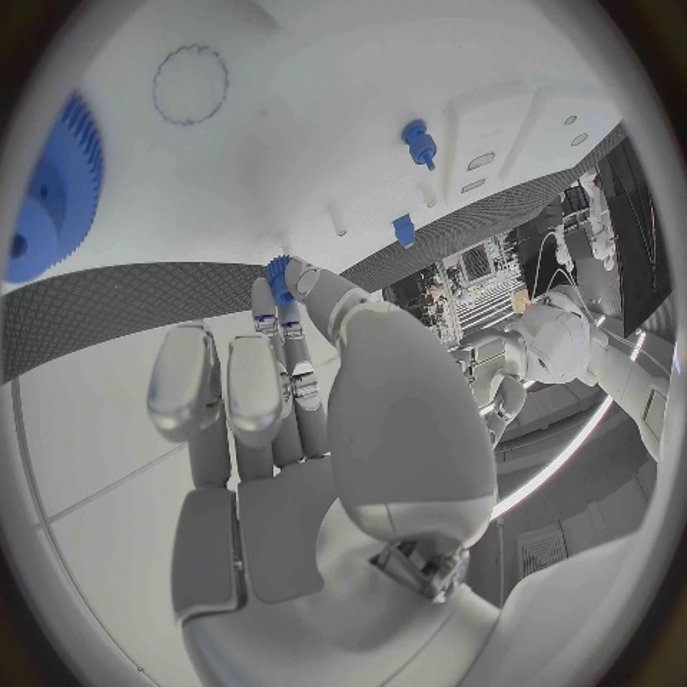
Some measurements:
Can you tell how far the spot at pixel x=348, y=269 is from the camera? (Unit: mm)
approx. 294 mm
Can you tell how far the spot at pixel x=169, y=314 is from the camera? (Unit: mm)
approx. 150 mm
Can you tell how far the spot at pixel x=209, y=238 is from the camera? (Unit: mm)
approx. 96 mm
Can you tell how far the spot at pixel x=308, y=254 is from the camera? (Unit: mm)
approx. 183 mm
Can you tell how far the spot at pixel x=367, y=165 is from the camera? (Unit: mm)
approx. 96 mm
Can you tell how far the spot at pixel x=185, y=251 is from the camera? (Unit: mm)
approx. 92 mm
